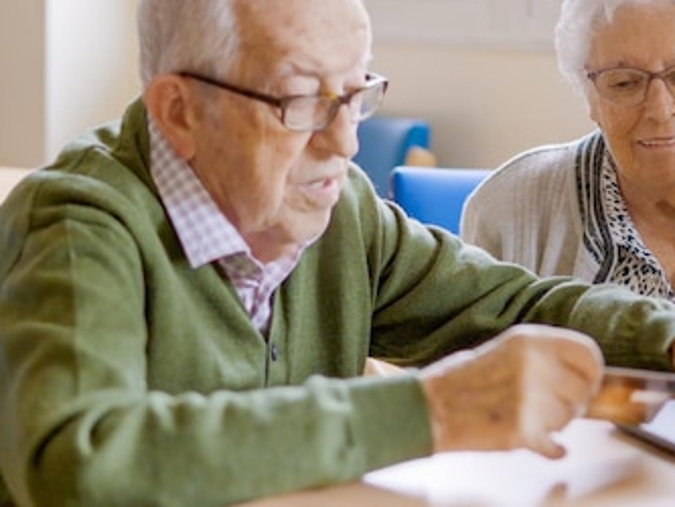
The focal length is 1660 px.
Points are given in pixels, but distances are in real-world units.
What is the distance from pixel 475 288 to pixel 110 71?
3508 mm

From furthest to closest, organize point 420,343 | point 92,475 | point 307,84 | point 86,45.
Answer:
point 86,45
point 420,343
point 307,84
point 92,475

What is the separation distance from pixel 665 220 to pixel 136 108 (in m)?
0.97

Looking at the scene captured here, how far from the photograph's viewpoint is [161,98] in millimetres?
1554

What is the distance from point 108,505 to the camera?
1240mm

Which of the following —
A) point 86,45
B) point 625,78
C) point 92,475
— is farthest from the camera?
point 86,45

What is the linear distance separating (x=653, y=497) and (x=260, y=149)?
1.57 feet

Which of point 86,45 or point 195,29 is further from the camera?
point 86,45

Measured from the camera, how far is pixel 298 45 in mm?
1511

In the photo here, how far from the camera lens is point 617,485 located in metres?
1.37

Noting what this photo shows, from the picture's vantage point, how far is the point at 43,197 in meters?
1.45

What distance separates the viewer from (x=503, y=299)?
1.84 meters

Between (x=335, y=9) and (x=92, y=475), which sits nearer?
(x=92, y=475)

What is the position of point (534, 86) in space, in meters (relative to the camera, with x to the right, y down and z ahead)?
(0.49, -0.42, 4.11)

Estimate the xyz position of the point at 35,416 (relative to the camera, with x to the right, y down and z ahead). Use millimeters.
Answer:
(-230, 124, 1274)

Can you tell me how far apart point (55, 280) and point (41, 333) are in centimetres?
6

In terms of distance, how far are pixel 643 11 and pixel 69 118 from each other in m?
3.08

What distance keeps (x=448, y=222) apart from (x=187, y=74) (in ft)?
3.39

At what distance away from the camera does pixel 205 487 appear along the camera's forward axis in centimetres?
125

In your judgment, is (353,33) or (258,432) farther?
(353,33)

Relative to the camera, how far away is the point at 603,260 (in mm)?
2252

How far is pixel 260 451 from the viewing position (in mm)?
1266

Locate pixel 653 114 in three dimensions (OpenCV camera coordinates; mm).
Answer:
(427, -187, 2235)
